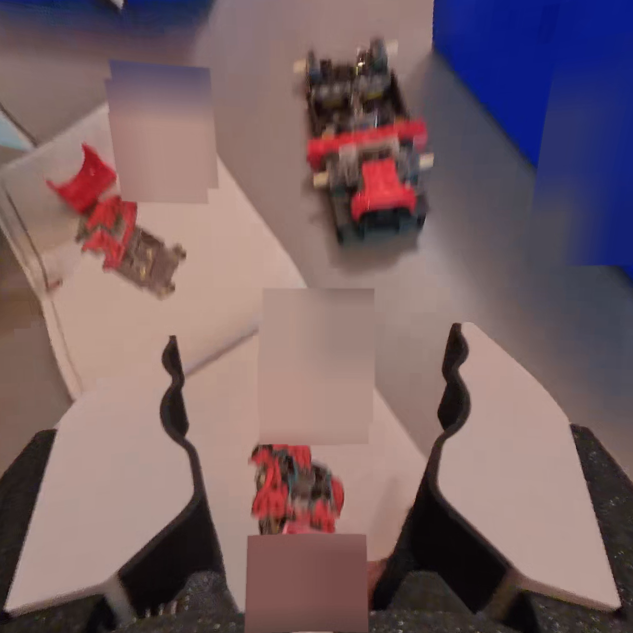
For this image, is the camera closer to the point at 170,469 or not, when compared with the point at 399,355?
Answer:
Yes
Is the point at 171,448 out past 1.5 in from the camera?
Answer:
Yes
Which has the larger depth value, the point at 462,601 or the half-built lego car seen at 365,146?
Answer:
The half-built lego car seen at 365,146
How far back is the point at 32,151 relative to the point at 609,423, as seen by the camera? I need it in inches.
Answer:
Around 3.7 in
Could you estimate how far the point at 8,530 is from the camera? I need it in inches.
Answer:
Around 2.5 in
Give me the direct distance from the half-built lego car seen at 365,146 to the point at 462,601. I need it in inches.
Answer:
Around 8.1 in
